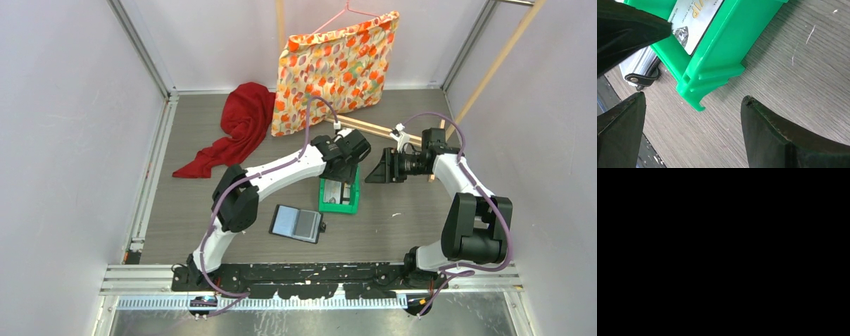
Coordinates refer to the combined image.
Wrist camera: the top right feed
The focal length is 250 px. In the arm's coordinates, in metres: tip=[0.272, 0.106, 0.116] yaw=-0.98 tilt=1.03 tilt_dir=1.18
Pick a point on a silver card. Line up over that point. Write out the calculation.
Silver card: at (698, 7)
Where the gripper would land: (773, 82)
Offset right in the image ≈ -0.072 m
Offset up in the image ≈ 0.074 m
Image right, in the arm's axes = (cos(yaw), sin(yaw)) = (cos(-0.98), sin(-0.98)) = (0.557, -0.830)
Image up, in the arm's axes = (-sin(yaw), cos(yaw)) = (0.830, 0.557)
Move = offset right · image right + offset up · image up = -0.072 · (0.557, -0.830) + 0.074 · (0.830, 0.557) = (0.021, 0.101) m
Target = tip + move = (0.272, 0.106) + (0.021, 0.101) = (0.293, 0.207) m
Distance to move = √(0.021² + 0.101²) = 0.103 m
Lined up to begin with (within 0.02 m)? 0.103 ≥ 0.02, so no
